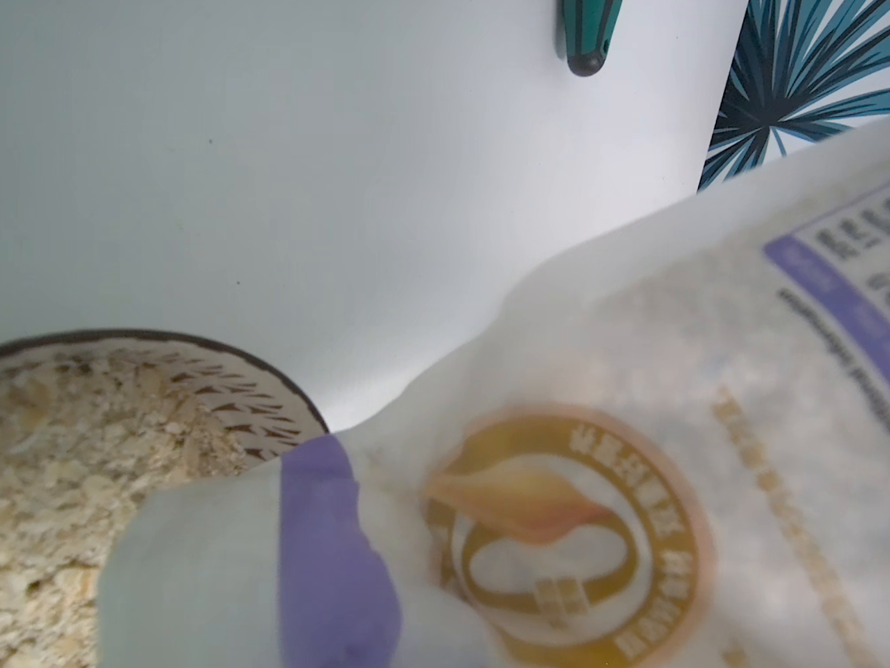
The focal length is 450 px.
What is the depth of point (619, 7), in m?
0.231
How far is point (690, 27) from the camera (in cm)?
38.0
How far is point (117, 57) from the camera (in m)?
0.114
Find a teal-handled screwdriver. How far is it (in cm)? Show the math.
Position in the image: (597, 5)
Endpoints: (563, 19), (616, 19)
Apparent size = 616 - 563 = 53 px
Real size: about 2.6 cm
Depth = focal length * real size / apparent size = 450 * 2.6 / 53 = 22.1 cm
